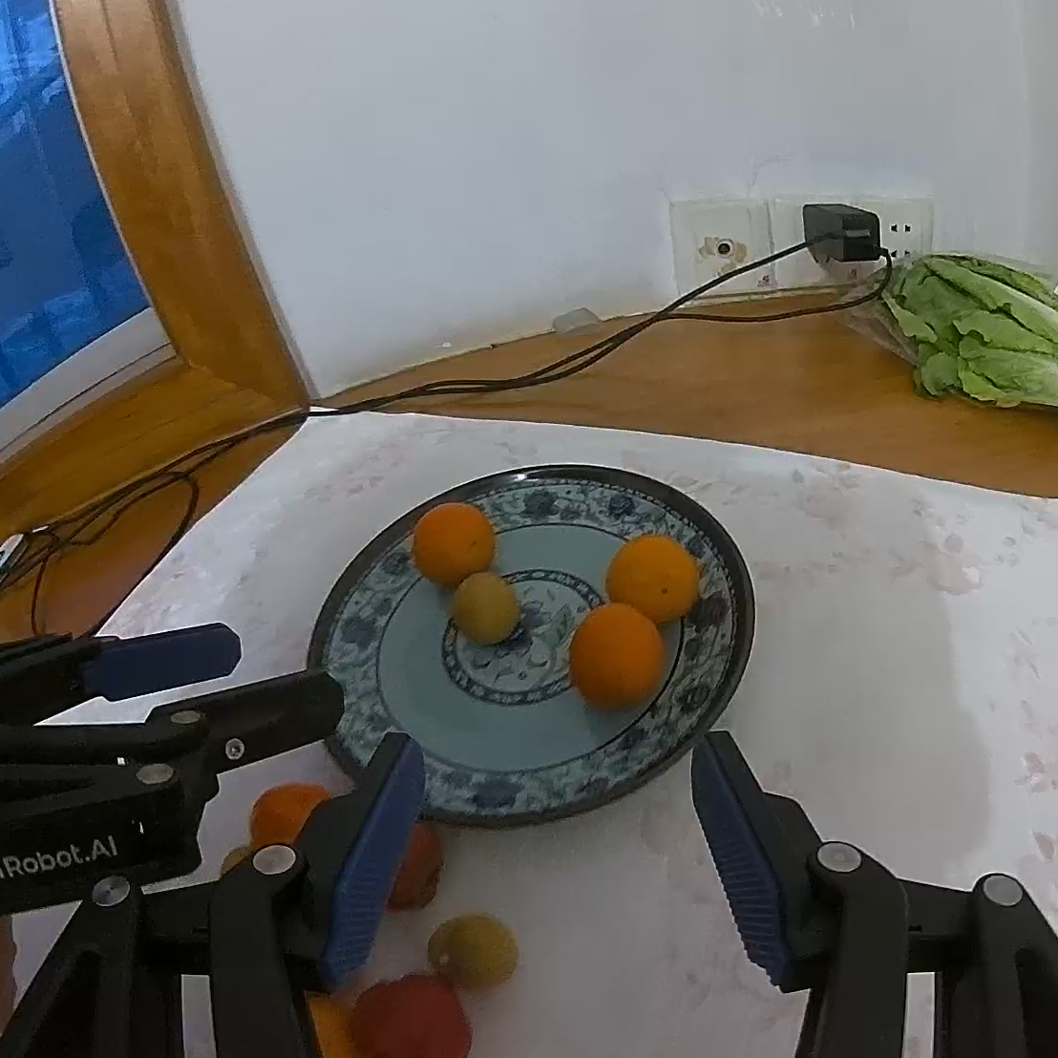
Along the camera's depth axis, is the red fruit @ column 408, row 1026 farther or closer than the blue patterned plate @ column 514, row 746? closer
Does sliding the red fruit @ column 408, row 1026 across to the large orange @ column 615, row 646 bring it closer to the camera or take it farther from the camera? farther
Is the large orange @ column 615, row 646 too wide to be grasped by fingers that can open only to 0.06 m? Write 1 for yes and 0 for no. 0
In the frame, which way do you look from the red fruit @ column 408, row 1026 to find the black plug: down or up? up
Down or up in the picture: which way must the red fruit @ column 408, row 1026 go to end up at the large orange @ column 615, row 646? up
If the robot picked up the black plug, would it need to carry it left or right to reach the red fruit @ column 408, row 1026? left
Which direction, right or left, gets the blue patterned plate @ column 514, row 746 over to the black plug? right
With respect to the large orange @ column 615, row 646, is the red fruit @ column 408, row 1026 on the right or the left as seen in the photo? left
